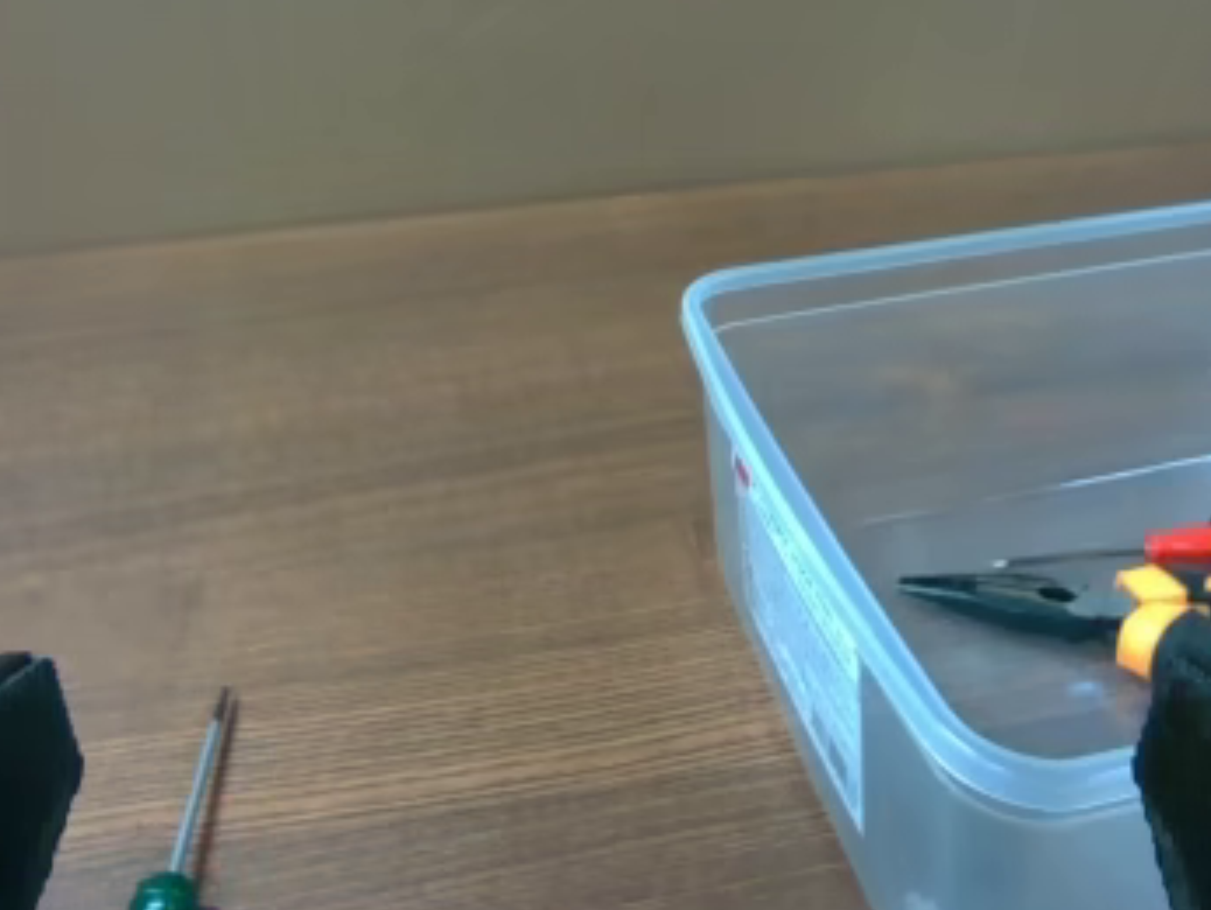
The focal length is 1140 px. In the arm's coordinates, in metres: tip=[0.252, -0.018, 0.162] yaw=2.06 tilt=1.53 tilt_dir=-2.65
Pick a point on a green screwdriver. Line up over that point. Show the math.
Green screwdriver: pixel (183, 831)
Spot straight below the gripper: below the image
Offset right in the image ~ -0.115 m
Offset up in the image ~ 0.119 m
Image right, in the arm's axes = (cos(yaw), sin(yaw)) = (cos(2.06), sin(2.06)) = (-0.470, 0.883)
Image up, in the arm's axes = (-sin(yaw), cos(yaw)) = (-0.883, -0.470)
Move = offset right * image right + offset up * image up = -0.115 * (-0.470, 0.883) + 0.119 * (-0.883, -0.470) = (-0.051, -0.157) m
Goal = tip + move = (0.252, -0.018) + (-0.051, -0.157) = (0.201, -0.175) m
Length of the move = sqrt((-0.051)**2 + (-0.157)**2) = 0.165 m
Lined up before the move (within 0.02 m)? 0.165 >= 0.02, so no
